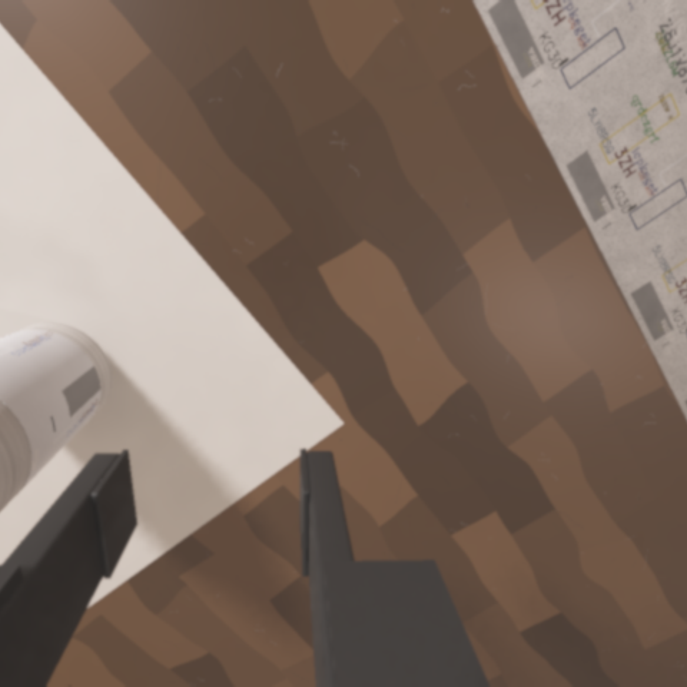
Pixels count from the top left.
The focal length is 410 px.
Q1. How far must the arm move sideways so the gripper is aligned with pixel [66, 372]? Spell it out.
A1. left: eight centimetres

Q2. Where is pixel [561, 415] left-right relative to the gripper fingers, and how far? Spell it out.
A2. right: seventeen centimetres

Q3. lateral/vertical alignment correction for pixel [12, 544]
Spell it out.
A3. left: fifteen centimetres and down: thirteen centimetres

Q4. How far ahead along the tool axis is pixel [12, 544] from the TCP? Spell it out.
A4. thirteen centimetres

Q5. How far into the scene is pixel [561, 415], counting from the camera? Spell it out.
A5. twenty-four centimetres

Q6. Would the hand remain short of pixel [66, 372] following a 5 centimetres forward move along its axis? (Y/N)
A6. Y

